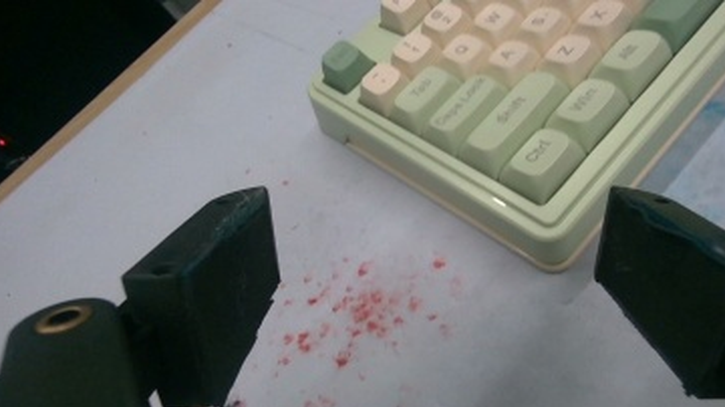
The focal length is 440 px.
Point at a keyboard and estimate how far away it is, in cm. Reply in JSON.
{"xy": [520, 103], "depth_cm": 14.7}
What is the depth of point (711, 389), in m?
0.076
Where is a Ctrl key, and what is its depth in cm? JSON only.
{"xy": [347, 65], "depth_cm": 18.4}
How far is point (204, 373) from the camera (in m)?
0.074
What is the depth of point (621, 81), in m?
0.140
